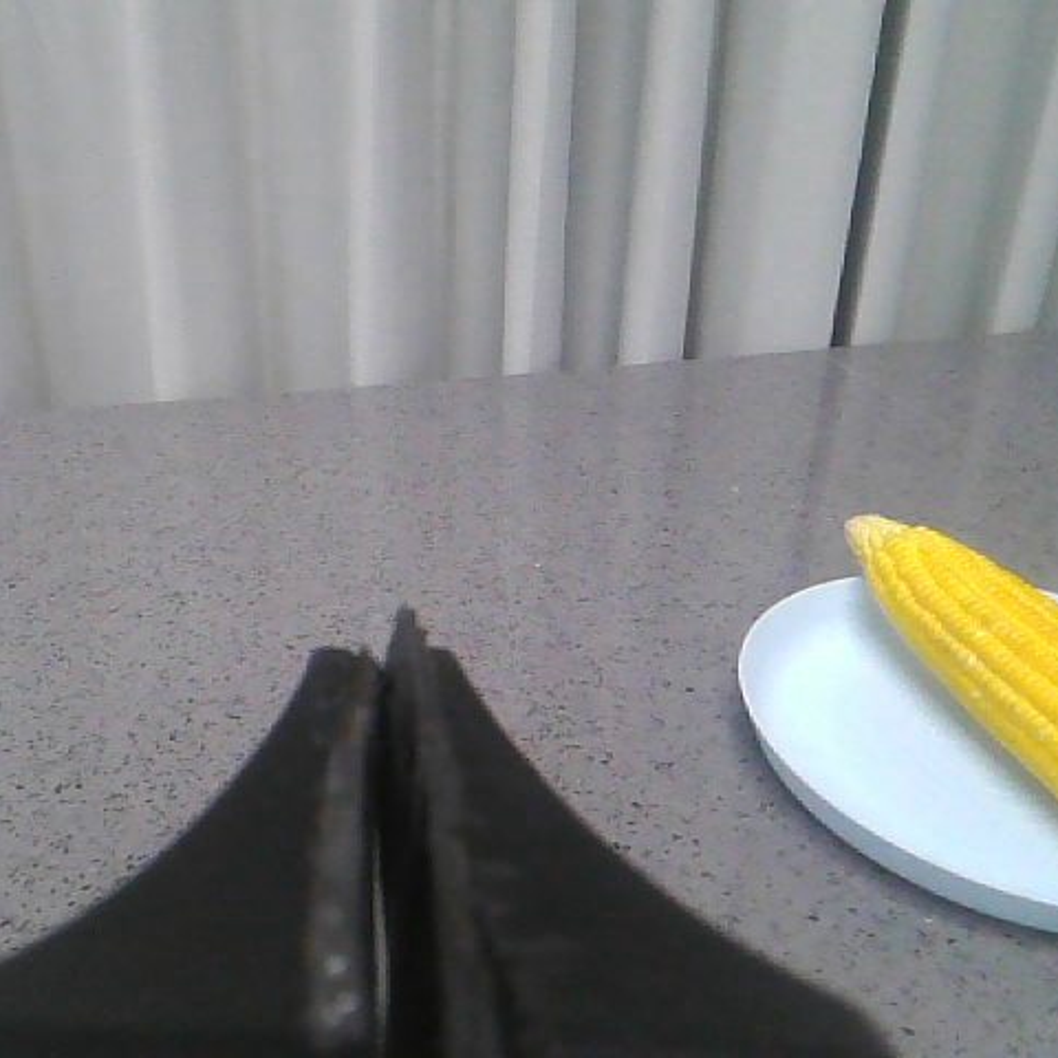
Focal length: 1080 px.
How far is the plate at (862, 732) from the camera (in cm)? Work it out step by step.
Actual span ≈ 14.7 cm
Edge pixels: (763, 615), (1047, 929)
Span in the image = √((1047 − 763)² + (929 − 615)²) = 423 px
Distance = focal length × actual span ÷ span in the image = 1080 × 14.7 ÷ 423 = 37.5 cm
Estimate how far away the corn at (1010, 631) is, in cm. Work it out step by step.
Actual span ≈ 4.9 cm
Edge pixels: (952, 691), (1045, 597)
Span in the image = √((1045 − 952)² + (691 − 597)²) = 132 px
Distance = focal length × actual span ÷ span in the image = 1080 × 4.9 ÷ 132 = 40.1 cm
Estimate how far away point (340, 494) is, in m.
0.59
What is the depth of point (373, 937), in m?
0.07
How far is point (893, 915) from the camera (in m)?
0.32
